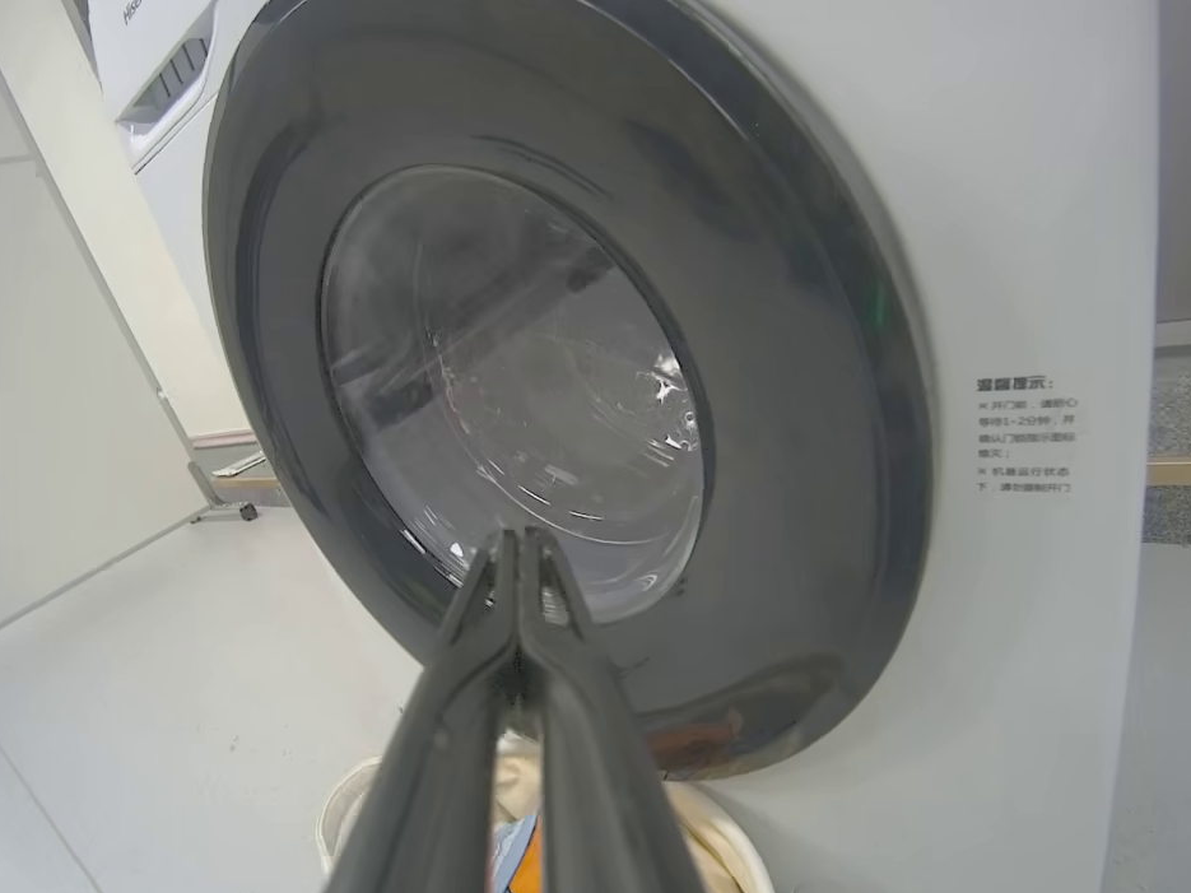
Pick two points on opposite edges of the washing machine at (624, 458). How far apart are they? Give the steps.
Physical span: about 51.7 cm
Endpoints: (270, 458), (1143, 458)
Span in pixels = 1143 - 270 = 873 px
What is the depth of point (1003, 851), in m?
0.32
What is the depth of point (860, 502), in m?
0.24
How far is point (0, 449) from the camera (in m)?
1.87
